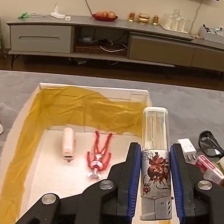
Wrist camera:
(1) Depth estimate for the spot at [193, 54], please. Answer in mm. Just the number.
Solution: 1504
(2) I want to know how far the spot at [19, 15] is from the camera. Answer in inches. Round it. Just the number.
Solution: 64
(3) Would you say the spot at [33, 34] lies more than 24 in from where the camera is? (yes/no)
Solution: Yes.
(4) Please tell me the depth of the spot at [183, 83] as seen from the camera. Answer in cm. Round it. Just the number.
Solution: 165
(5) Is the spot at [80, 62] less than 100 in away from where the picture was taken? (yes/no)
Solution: Yes.
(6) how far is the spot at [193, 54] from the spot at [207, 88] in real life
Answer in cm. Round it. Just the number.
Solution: 37
